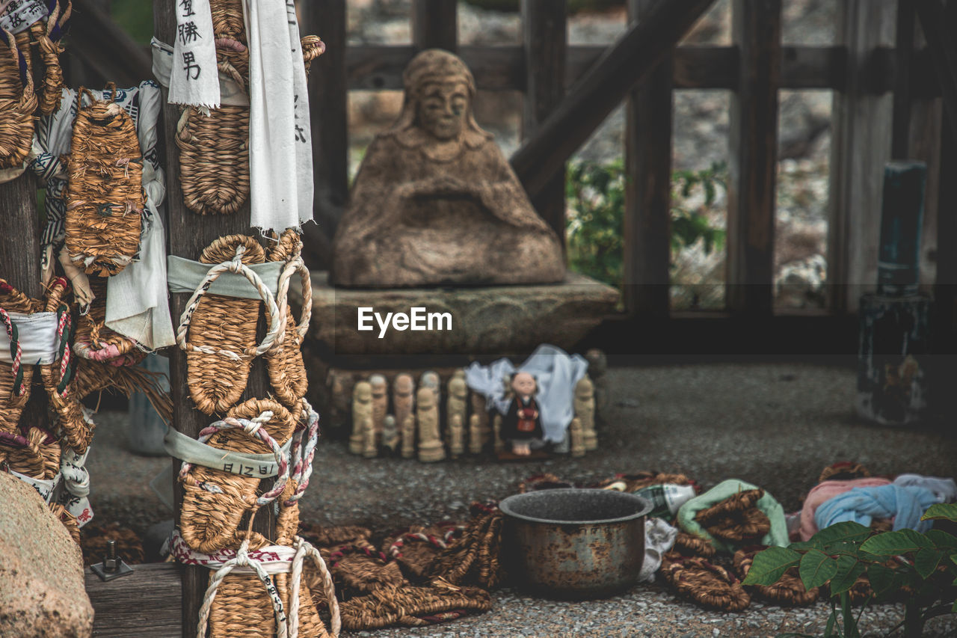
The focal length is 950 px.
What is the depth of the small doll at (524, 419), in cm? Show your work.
Endpoints: (522, 371), (522, 456)
True size: about 37.6 cm
Size in the image = 456 - 371 = 85 px
Depth = focal length * true size / size in the image = 950 * 37.6 / 85 = 420.2 cm
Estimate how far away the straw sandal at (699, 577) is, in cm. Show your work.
Endpoints: (661, 562), (749, 602)
True size: about 27.9 cm
Size in the image = sqrt((749 - 661)^2 + (602 - 562)^2) = 97 px
Depth = focal length * true size / size in the image = 950 * 27.9 / 97 = 273.2 cm
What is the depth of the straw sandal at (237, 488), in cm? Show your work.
Endpoints: (274, 399), (189, 547)
True size: about 38.7 cm
Size in the image = sqrt((274 - 189)^2 + (547 - 399)^2) = 171 px
Depth = focal length * true size / size in the image = 950 * 38.7 / 171 = 215.0 cm
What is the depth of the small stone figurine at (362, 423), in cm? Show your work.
Endpoints: (363, 380), (363, 456)
True size: about 34.3 cm
Size in the image = 456 - 380 = 76 px
Depth = focal length * true size / size in the image = 950 * 34.3 / 76 = 428.7 cm
